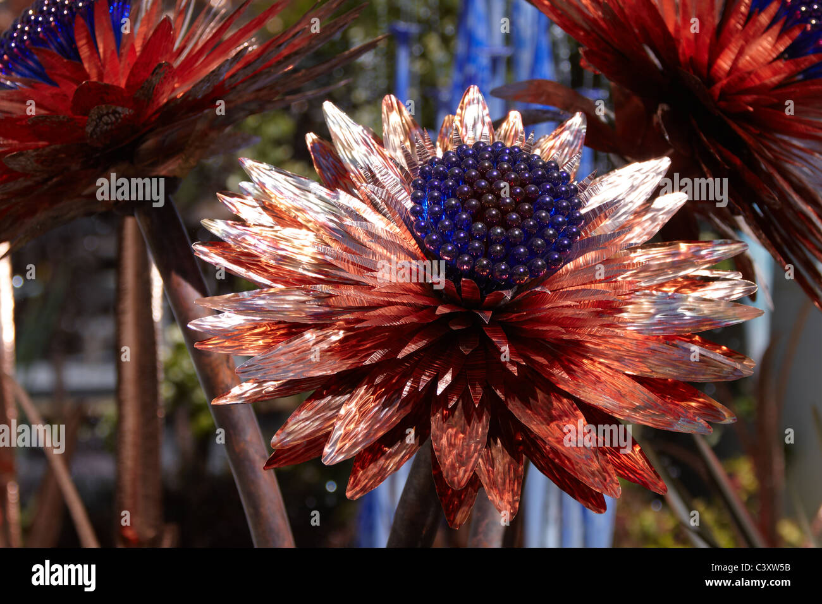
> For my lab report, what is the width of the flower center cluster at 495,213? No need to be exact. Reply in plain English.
Measured across, the flower center cluster at 495,213 comes to 9 in.
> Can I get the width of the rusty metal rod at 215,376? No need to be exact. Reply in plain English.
For the rusty metal rod at 215,376, the width is 2 in.
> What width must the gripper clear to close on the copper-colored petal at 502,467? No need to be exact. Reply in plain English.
The copper-colored petal at 502,467 has a width of 2 in.
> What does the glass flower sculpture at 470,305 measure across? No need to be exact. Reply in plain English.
The real width of the glass flower sculpture at 470,305 is roughly 28 in.
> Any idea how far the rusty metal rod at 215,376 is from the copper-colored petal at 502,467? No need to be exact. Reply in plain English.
In the real scene, the rusty metal rod at 215,376 and the copper-colored petal at 502,467 are separated by 18 in, point to point.
